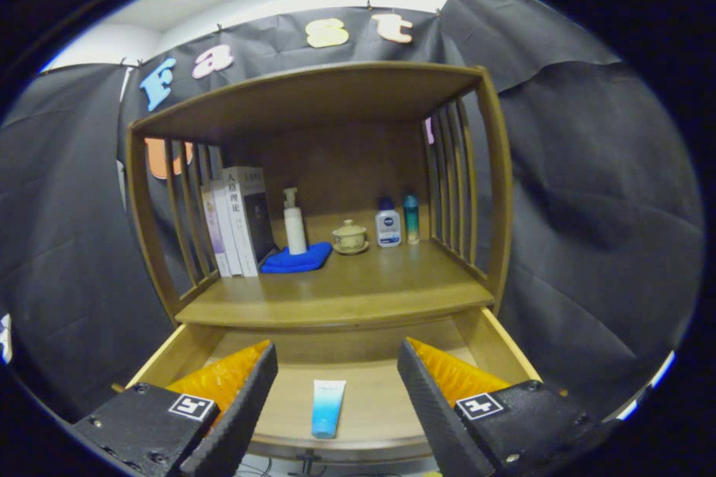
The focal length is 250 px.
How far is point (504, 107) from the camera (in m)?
0.589
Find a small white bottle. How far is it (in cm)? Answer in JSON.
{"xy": [387, 217], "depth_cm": 58.6}
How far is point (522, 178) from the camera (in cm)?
66.4
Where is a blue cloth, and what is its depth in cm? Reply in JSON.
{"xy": [284, 263], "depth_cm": 52.7}
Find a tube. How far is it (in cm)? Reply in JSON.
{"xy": [329, 388], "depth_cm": 30.5}
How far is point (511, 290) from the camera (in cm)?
80.7
